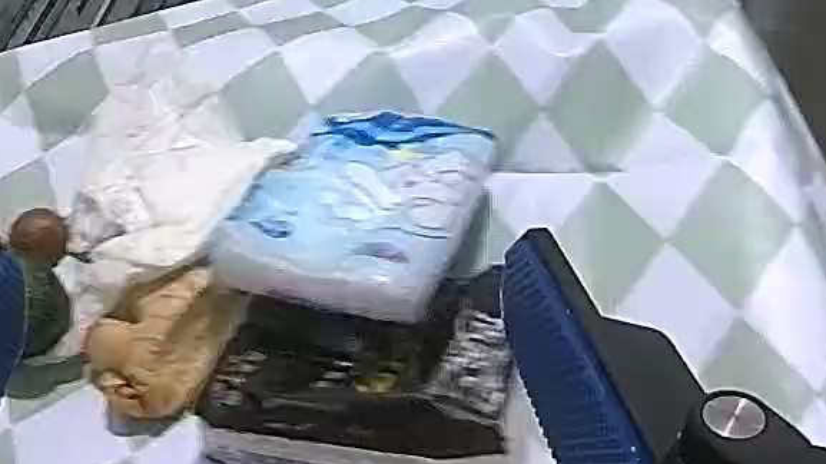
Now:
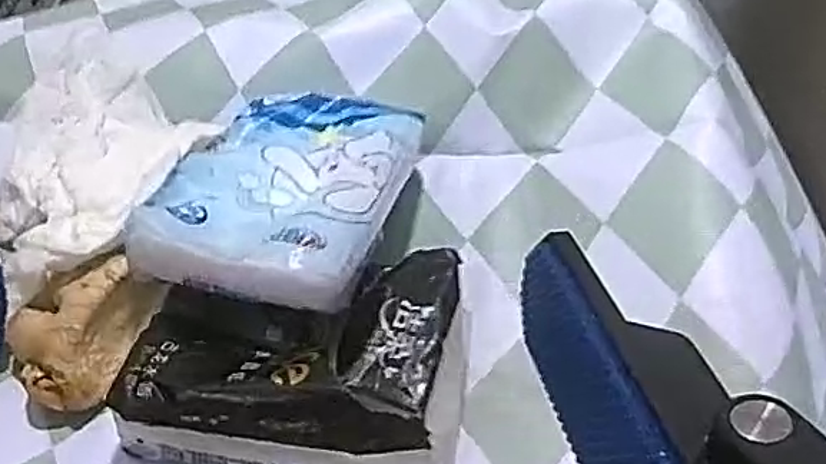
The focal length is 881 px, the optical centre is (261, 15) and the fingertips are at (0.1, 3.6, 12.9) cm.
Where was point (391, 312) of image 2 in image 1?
[467, 324]
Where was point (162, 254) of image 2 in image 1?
[246, 267]
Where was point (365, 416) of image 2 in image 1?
[445, 423]
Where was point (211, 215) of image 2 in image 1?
[293, 230]
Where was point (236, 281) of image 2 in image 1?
[320, 293]
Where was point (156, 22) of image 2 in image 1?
[226, 38]
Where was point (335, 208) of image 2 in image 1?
[414, 223]
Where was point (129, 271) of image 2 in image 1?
[211, 283]
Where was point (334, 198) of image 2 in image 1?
[412, 213]
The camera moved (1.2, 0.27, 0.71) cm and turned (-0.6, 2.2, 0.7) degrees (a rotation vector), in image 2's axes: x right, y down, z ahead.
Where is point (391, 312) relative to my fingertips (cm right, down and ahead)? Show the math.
Match in image 1: (467, 324)
Lens distortion: too large to triangulate
Depth by eye ≈ 18.0 cm
Right of the camera ≈ 2.8 cm
Down from the camera ≈ 6.4 cm
Offset = (right, down, depth) − fingertips = (2.8, 6.4, 18.0) − (0.1, 3.6, 12.9) = (2.7, 2.8, 5.1) cm
Would closing now pinch that exact spot? no
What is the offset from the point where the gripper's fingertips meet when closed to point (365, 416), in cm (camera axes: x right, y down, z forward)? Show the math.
Match in image 1: (445, 423)
Lens distortion: too large to triangulate
Depth by eye ≈ 15.7 cm
Right of the camera ≈ 2.0 cm
Down from the camera ≈ 7.8 cm
Offset = (right, down, depth) − fingertips = (2.0, 7.8, 15.7) − (0.1, 3.6, 12.9) = (1.9, 4.2, 2.8) cm
Would closing now pinch that exact spot? no
